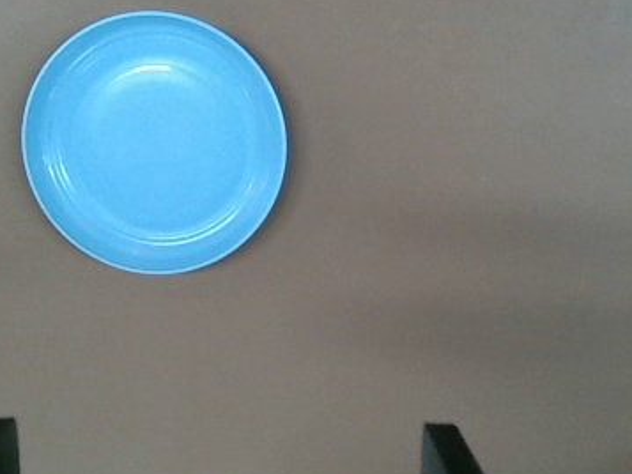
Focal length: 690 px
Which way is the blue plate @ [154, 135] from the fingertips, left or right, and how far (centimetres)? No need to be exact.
8 cm left
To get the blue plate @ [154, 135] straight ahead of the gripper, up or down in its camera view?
up
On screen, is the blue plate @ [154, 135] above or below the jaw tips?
above
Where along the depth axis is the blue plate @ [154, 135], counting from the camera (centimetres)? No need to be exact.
53 cm
